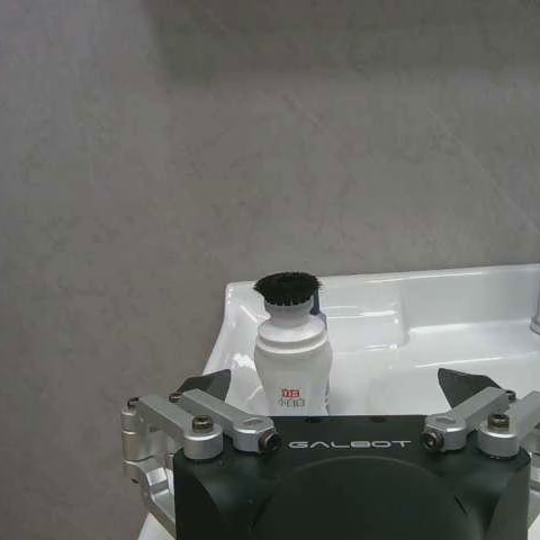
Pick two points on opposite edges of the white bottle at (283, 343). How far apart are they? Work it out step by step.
True size ≈ 4.1 cm
Edge pixels: (255, 343), (330, 343)
Size in pixels = 330 − 255 = 75 px
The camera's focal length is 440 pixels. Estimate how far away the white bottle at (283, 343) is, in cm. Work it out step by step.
Distance = focal length × true size / size in pixels = 440 × 4.1 / 75 = 24.1 cm
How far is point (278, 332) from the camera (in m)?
0.235
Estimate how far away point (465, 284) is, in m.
0.564
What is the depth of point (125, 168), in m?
0.522
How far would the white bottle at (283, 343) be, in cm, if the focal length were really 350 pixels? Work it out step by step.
Distance = focal length × true size / size in pixels = 350 × 4.1 / 75 = 19.1 cm
